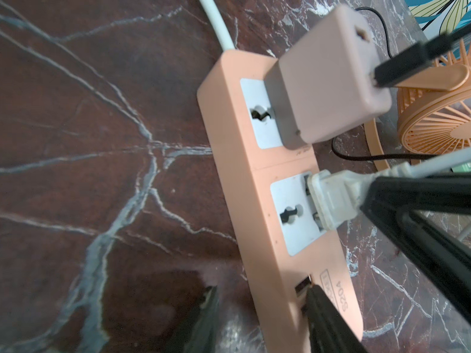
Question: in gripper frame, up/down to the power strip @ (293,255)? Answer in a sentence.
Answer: In the gripper frame, the vertical correction needed to align with the power strip is 0.014 metres up.

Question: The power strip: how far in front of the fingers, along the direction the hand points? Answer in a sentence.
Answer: Moving straight along its axis, the tool tip reaches the level of the power strip after 0.008 metres.

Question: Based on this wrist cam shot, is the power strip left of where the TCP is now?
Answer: No.

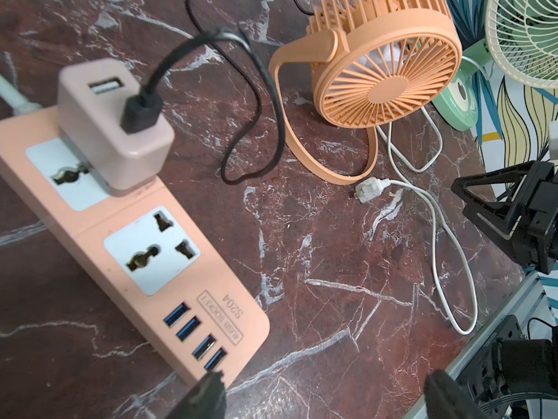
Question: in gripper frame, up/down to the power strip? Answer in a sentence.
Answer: In the gripper frame, the vertical correction needed to align with the power strip is 0.010 metres up.

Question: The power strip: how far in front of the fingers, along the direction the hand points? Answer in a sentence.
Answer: Moving straight along its axis, the tool tip reaches the level of the power strip after 0.066 metres.

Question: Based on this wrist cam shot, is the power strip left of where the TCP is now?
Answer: Yes.

